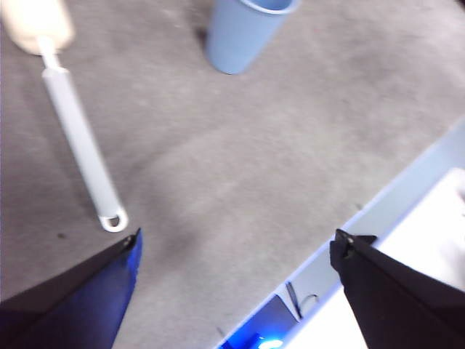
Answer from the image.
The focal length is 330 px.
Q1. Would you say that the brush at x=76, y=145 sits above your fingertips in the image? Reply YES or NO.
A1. YES

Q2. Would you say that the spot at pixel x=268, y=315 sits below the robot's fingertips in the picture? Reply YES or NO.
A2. YES

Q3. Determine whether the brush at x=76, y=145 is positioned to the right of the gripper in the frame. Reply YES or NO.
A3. NO

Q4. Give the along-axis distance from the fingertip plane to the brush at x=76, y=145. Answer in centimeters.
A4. ~17.2 centimeters

